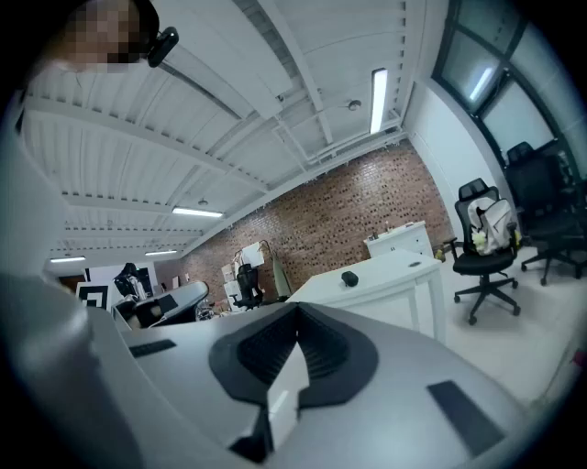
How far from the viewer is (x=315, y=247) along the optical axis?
2.887 meters

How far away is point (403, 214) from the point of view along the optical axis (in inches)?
87.79

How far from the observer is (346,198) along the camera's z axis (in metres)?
2.651

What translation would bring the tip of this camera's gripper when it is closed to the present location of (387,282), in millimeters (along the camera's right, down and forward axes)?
(395, 156, 408)

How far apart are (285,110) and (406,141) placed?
2.532m

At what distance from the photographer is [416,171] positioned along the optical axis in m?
2.089

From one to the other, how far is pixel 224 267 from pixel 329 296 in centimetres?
375.3

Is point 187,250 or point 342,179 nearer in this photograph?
point 342,179

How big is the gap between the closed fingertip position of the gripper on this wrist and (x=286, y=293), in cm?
271.2

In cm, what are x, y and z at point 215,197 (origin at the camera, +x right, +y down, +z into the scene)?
(-197.3, -88.5, 301.4)

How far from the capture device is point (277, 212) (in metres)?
3.243

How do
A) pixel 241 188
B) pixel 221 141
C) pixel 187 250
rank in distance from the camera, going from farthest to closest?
1. pixel 187 250
2. pixel 241 188
3. pixel 221 141

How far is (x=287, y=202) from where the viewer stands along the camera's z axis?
314.4 centimetres

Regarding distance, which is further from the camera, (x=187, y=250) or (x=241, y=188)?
(x=187, y=250)

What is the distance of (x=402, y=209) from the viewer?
7.339ft

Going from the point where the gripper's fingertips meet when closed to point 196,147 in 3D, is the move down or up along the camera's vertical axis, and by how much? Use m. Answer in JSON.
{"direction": "up", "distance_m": 1.335}

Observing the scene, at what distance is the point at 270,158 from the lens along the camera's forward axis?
2.470 metres

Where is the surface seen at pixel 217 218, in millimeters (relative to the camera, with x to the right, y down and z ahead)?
(-2486, -488, 4012)

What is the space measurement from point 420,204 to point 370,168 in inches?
48.19

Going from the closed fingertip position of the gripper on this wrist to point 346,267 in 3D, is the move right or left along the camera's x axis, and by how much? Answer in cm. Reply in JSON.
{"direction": "right", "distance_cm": 42.0}

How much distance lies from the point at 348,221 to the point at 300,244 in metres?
1.112

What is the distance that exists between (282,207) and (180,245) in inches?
194.91

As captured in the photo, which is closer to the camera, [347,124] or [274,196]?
[347,124]

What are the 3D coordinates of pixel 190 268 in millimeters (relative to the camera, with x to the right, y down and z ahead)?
(-4393, 1446, 4816)

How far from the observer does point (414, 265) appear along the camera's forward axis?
0.543m

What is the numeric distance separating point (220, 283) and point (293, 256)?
2.831m

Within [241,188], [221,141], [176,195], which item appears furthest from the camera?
[241,188]
